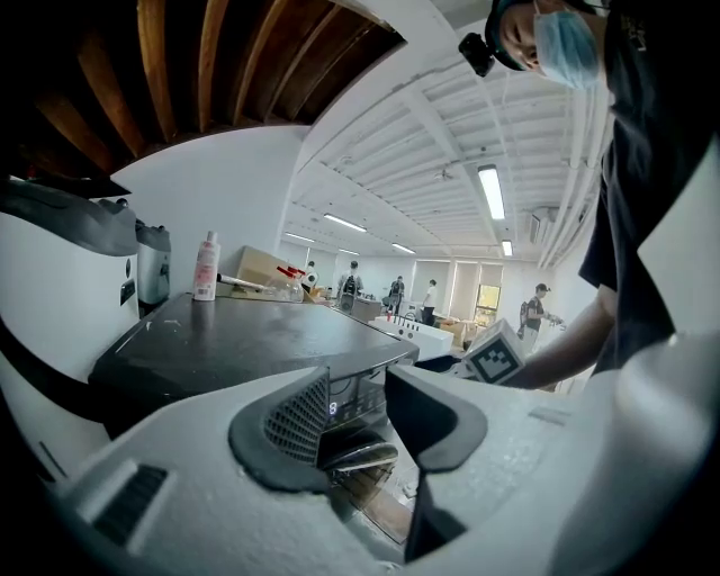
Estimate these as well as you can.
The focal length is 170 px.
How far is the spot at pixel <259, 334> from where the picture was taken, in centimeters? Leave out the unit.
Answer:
31.3
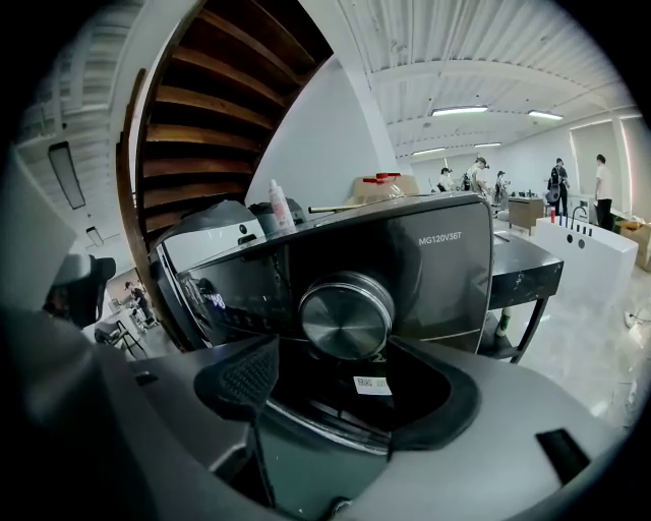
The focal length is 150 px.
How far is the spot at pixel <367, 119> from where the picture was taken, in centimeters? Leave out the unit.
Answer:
114.7
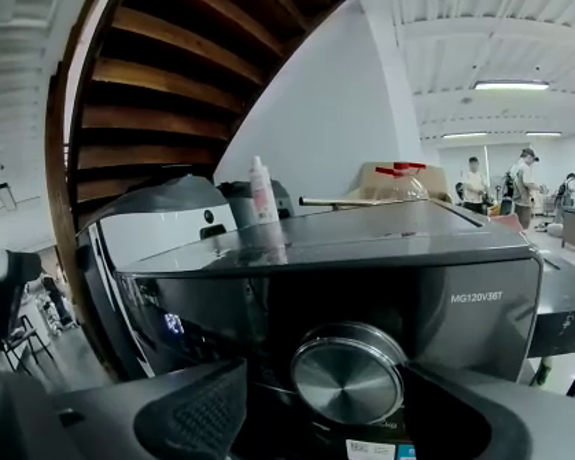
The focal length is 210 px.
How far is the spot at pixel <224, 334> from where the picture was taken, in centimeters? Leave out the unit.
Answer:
12.8
